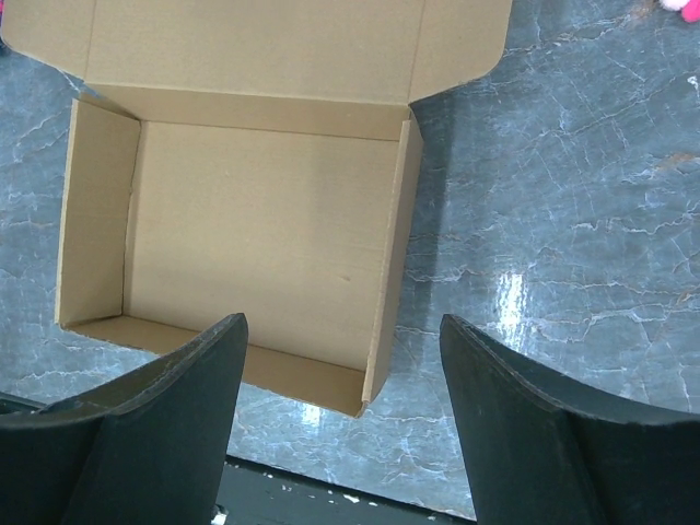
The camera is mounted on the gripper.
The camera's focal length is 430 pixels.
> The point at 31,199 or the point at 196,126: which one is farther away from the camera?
point at 31,199
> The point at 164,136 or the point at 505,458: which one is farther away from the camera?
point at 164,136
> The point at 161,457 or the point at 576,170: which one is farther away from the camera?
point at 576,170
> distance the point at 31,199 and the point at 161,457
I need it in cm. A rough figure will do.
45
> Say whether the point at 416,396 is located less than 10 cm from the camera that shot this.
no
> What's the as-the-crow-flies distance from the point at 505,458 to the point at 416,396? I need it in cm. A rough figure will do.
25
